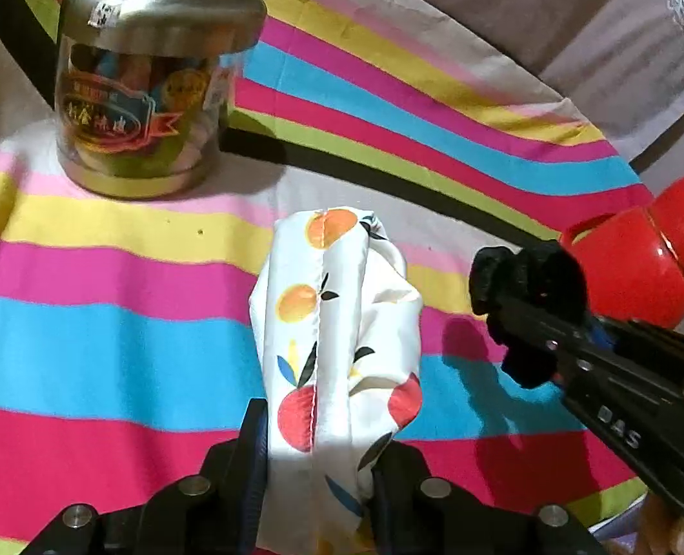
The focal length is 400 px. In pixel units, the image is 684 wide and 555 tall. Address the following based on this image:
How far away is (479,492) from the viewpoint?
229 millimetres

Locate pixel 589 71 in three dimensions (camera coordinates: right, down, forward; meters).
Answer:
(0.431, -0.360, 0.519)

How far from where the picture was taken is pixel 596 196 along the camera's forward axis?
0.55 metres

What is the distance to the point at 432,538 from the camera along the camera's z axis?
6.7 centimetres

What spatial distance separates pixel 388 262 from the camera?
128 mm

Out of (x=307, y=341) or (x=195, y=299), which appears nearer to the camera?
(x=307, y=341)

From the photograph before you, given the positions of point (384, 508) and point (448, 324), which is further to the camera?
point (448, 324)

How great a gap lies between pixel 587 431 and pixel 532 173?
437mm

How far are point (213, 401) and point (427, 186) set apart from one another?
0.34 m

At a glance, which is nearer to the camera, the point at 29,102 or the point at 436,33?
the point at 29,102

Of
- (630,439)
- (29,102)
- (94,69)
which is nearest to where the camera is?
(630,439)

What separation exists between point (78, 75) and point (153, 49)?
5.2cm

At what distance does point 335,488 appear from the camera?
91 mm

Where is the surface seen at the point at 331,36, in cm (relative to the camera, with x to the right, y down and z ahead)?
(-0.8, -32.4, 46.3)

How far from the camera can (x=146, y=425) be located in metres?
0.17

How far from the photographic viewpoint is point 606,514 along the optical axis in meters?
0.28

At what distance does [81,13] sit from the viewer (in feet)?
0.47

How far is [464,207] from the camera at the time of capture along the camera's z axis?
0.45 m

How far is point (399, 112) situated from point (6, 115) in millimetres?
473

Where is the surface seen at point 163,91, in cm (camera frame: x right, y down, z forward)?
(-9.8, -10.7, 19.0)

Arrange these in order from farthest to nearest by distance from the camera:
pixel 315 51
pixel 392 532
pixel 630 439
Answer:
pixel 315 51 > pixel 630 439 > pixel 392 532

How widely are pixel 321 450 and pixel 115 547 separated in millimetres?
56

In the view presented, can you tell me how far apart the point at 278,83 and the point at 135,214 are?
0.918 feet
